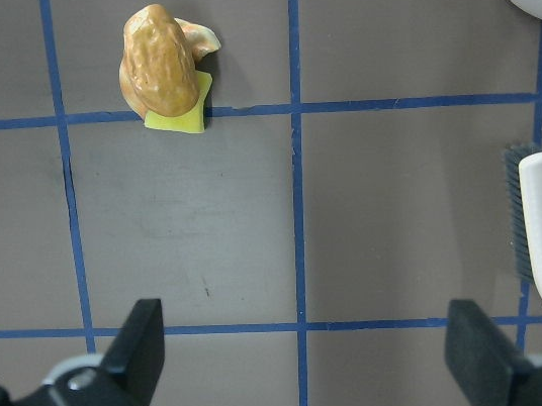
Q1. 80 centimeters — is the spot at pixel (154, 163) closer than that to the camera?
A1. Yep

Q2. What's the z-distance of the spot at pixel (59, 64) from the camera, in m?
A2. The depth is 0.474 meters.

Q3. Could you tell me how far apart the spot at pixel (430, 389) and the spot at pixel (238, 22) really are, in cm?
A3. It's about 43.4 centimeters.

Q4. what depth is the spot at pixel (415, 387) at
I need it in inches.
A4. About 20.0 inches from the camera.

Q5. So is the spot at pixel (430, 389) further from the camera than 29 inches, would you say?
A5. Nope

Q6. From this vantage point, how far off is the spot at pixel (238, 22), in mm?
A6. 466 millimeters, roughly.

